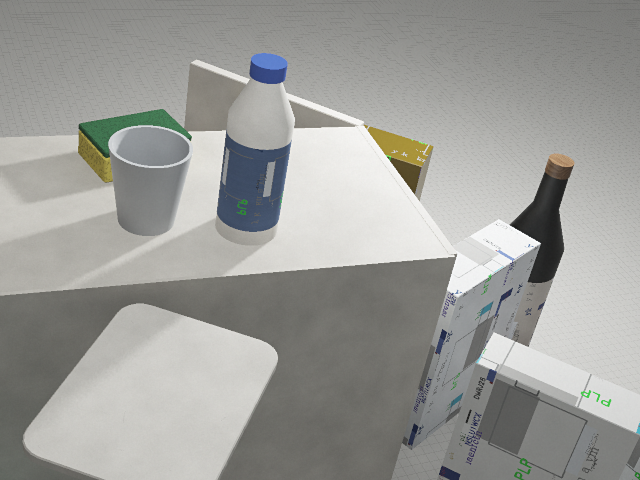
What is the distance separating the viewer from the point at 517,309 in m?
1.16

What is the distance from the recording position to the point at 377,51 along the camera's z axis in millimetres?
2057

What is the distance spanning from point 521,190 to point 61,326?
3.440 feet

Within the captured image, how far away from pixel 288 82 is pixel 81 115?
42.1 cm

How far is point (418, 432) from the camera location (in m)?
1.12

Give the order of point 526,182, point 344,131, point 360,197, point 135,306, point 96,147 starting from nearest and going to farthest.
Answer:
point 135,306 < point 96,147 < point 360,197 < point 344,131 < point 526,182

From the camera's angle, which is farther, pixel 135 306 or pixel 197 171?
pixel 197 171

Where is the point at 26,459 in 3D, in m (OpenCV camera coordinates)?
(-0.261, 0.196, 0.868)

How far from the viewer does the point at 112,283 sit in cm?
78.8

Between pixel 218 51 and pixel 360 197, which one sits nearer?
pixel 360 197

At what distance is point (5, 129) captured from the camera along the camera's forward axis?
156.5cm

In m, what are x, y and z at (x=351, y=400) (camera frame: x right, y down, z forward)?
(0.031, 0.160, 0.970)

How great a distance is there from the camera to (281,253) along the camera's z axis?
859 millimetres

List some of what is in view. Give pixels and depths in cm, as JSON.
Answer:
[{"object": "bottle", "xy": [256, 155], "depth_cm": 80.8}]

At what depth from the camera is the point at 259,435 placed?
95.4 cm

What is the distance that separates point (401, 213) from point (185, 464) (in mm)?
374

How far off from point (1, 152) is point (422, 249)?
0.41 meters

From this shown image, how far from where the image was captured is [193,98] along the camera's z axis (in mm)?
1165
